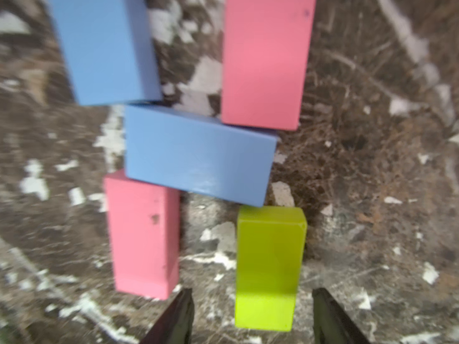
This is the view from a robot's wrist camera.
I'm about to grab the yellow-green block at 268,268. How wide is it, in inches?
Around 1.2 inches.
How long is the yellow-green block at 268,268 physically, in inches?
Around 2.4 inches.
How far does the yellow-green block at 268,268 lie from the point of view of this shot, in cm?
Around 9.8 centimeters.
